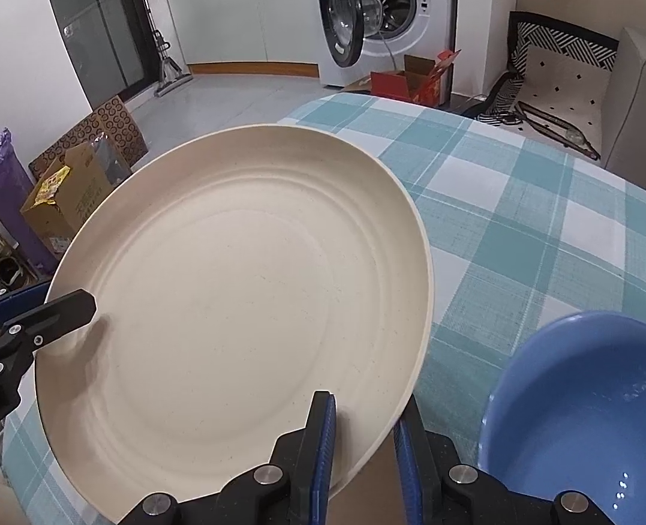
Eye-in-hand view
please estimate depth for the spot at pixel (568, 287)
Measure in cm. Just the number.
27.2

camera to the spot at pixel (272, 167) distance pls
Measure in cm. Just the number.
18.6

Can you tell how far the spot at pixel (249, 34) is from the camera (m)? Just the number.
1.734

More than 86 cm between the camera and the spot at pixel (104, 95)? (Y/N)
Y.

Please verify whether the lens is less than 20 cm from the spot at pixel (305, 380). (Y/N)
Y.

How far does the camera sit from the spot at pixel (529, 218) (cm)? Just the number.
32.9

